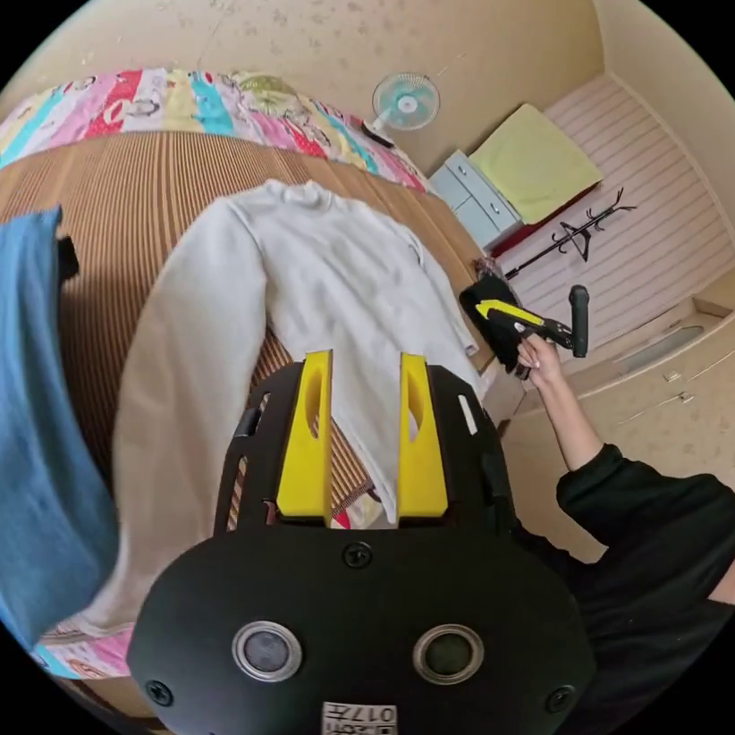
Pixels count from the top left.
(1) Tell me how far into the scene the spot at (291, 335) sits, measured from the camera. Use metres. Number only.
Solution: 0.28
(2) When you look at this picture and think about how far things are from the camera, which would you say is nearer, the spot at (342, 453) or the spot at (506, 211)?
Solution: spot at (342, 453)
(3) Can you tell if the spot at (289, 180) is closer to the camera than the spot at (560, 309)? (Y/N)
Solution: Y
